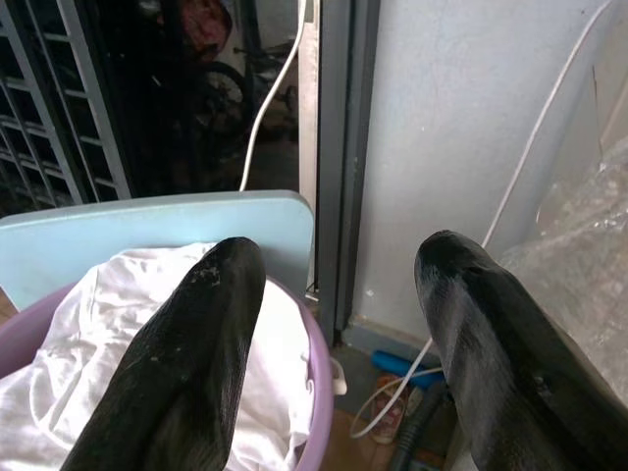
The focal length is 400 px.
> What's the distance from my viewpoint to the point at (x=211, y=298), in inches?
Looks like 2.7 inches.
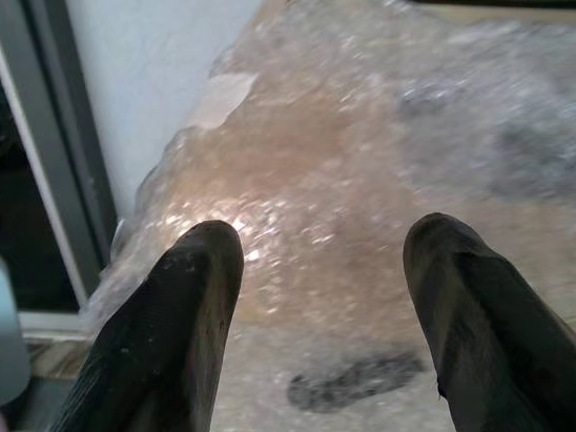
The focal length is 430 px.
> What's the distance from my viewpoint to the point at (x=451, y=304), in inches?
Looks like 3.0 inches.
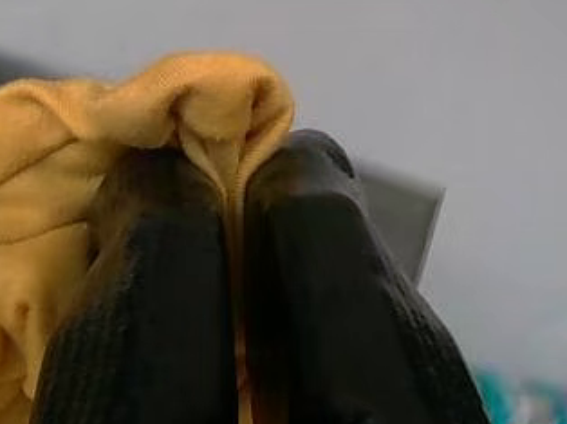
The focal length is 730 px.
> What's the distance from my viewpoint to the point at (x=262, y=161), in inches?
Looks like 3.4 inches.
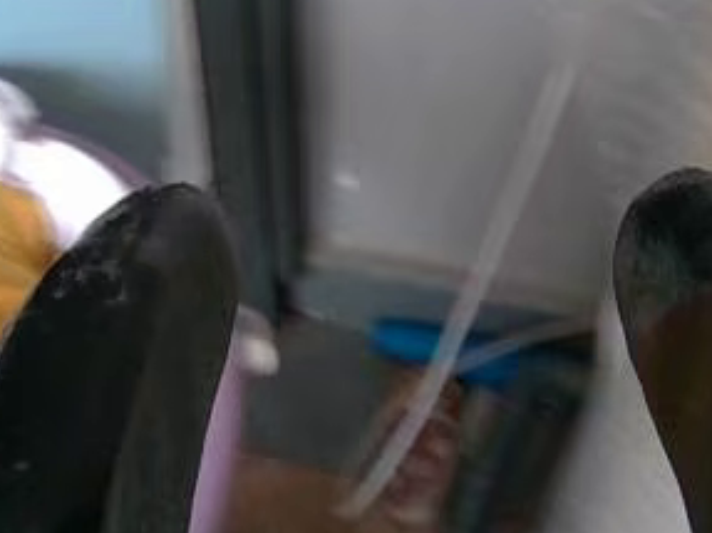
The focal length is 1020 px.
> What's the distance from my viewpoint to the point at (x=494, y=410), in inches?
Looks like 37.4 inches.
